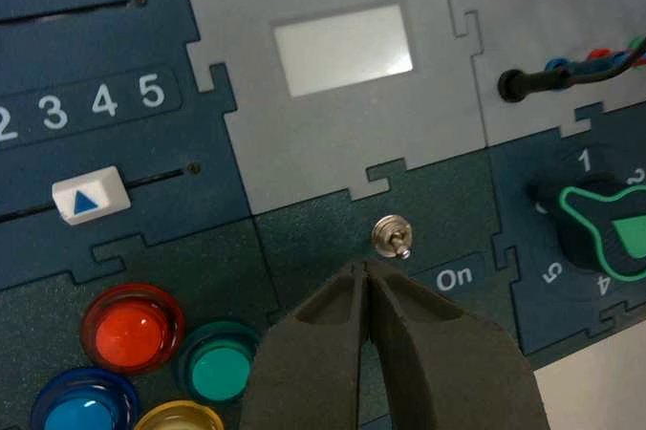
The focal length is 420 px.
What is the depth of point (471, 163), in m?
0.178
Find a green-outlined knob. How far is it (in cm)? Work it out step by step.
Position in the image: (616, 224)
Edge pixels: (607, 181), (607, 274)
Span in pixels = 274 - 181 = 93 px
Physical span: about 4.2 cm
Depth = focal length * physical span / span in pixels = 420 * 4.2 / 93 = 19.0 cm
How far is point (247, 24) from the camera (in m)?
0.146
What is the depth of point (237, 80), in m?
0.147
